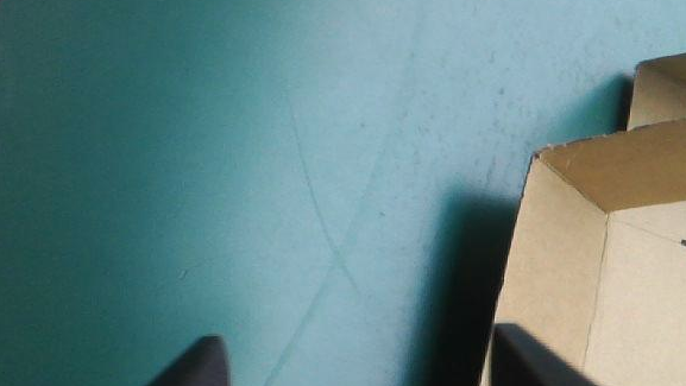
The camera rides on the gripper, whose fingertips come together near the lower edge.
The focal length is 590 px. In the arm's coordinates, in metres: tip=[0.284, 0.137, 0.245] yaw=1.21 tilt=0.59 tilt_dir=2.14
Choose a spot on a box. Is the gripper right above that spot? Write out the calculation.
Box: pixel (642, 165)
Spot straight below the gripper: (218, 322)
Gap right in the picture ≈ 0.202 m
Gap up in the picture ≈ 0.073 m
Picture right, in the arm's axes = (cos(yaw), sin(yaw)) = (cos(1.21), sin(1.21)) = (0.353, 0.936)
Picture up, in the arm's axes = (-sin(yaw), cos(yaw)) = (-0.936, 0.353)
Move = gap right · picture right + gap up · picture up = 0.202 · (0.353, 0.936) + 0.073 · (-0.936, 0.353) = (0.003, 0.215) m
Goal = tip + move = (0.284, 0.137) + (0.003, 0.215) = (0.287, 0.352) m
Length of the move = √(0.003² + 0.215²) = 0.215 m
Lined up (within 0.02 m)? 0.215 ≥ 0.02, so no
